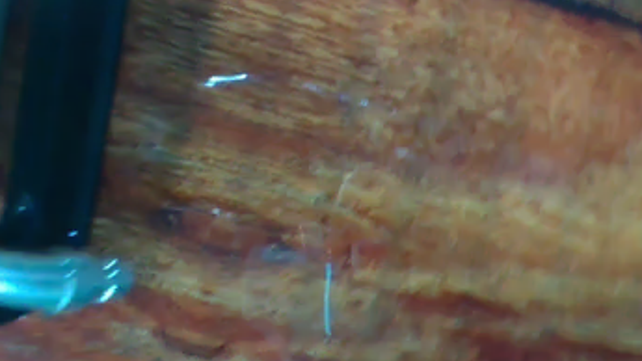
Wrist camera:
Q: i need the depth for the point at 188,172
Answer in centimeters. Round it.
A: 42
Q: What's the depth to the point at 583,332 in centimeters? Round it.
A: 41
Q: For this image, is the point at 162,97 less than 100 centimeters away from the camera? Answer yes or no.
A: Yes
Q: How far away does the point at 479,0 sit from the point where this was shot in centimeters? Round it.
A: 41
